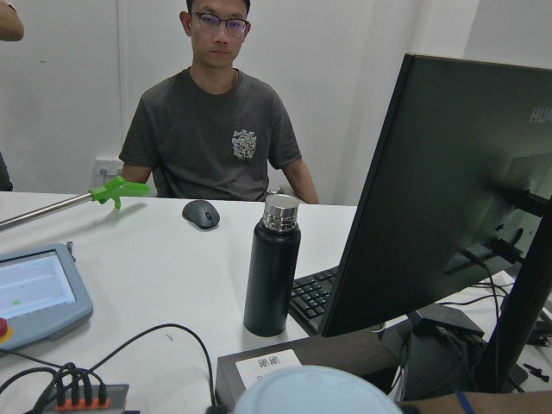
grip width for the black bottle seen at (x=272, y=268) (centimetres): 6.9
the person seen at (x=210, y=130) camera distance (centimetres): 122.9
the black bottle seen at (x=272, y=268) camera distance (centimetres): 57.7
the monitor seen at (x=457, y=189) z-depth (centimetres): 43.3
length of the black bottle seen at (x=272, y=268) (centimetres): 23.2
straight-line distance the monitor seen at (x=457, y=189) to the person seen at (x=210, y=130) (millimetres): 916
